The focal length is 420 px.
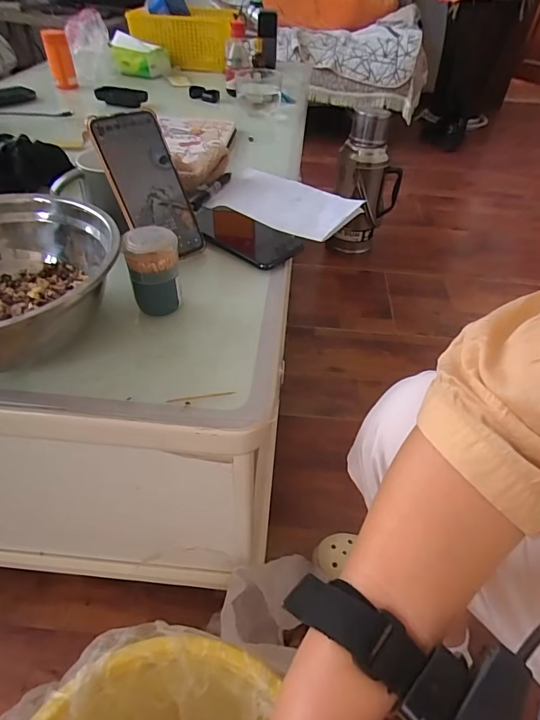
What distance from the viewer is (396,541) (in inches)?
8.74

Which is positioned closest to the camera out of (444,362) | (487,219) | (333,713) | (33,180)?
(333,713)

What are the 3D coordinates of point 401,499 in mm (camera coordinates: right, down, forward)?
(72, 77, 233)

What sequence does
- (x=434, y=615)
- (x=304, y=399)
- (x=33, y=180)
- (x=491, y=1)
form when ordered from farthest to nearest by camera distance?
(x=491, y=1), (x=304, y=399), (x=33, y=180), (x=434, y=615)

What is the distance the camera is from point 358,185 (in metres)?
1.203

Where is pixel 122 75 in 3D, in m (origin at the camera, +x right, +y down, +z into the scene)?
(-0.384, -0.741, 1.103)

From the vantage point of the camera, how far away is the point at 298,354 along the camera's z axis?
104.9cm

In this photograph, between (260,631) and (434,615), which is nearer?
(434,615)

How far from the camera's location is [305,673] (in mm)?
197

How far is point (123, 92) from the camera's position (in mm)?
914

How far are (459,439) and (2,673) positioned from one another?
0.710m

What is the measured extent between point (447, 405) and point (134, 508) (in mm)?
450

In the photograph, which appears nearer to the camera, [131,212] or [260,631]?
[131,212]

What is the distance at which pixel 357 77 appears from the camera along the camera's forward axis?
5.772 ft

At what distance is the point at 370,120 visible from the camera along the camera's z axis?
3.627 ft

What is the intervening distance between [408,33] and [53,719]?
2242mm

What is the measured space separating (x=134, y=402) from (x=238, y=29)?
955 mm

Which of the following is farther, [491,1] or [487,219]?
[491,1]

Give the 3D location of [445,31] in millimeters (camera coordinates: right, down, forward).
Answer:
(802, -1495, 1928)

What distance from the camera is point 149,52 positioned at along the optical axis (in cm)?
108.0

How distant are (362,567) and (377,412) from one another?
0.519 ft

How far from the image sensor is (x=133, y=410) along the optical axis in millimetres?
336

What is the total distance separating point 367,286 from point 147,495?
0.934m
